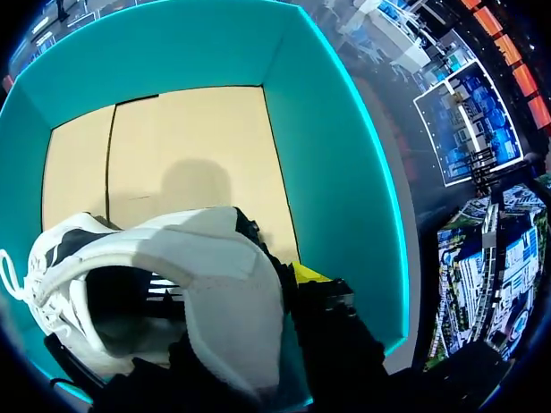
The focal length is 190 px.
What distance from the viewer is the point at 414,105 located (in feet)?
1.392

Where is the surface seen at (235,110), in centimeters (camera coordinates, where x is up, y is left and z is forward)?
(12.0, 5.0, 21.3)

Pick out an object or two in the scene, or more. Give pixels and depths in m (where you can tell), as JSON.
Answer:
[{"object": "shoe", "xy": [219, 275]}, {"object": "teal wall", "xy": [335, 150], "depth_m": 0.125}]

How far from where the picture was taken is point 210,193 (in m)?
0.192

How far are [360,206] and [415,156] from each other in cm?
39.0

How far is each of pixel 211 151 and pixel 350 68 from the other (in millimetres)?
381

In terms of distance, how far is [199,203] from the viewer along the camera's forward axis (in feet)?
0.612

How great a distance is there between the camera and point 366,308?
0.378ft

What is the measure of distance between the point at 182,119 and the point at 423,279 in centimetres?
53.2

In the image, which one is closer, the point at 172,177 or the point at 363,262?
the point at 363,262

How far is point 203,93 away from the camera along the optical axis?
7.91 inches

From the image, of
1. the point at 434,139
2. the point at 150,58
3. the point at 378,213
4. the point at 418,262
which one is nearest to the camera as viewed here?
the point at 378,213

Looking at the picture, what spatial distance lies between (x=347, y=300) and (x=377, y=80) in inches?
20.79

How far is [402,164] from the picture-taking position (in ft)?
1.060

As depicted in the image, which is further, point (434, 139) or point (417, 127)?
point (434, 139)

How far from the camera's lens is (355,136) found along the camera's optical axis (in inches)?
4.12

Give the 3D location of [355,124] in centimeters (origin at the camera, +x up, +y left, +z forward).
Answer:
(5.0, -5.0, 10.2)

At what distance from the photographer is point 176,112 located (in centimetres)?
18.7
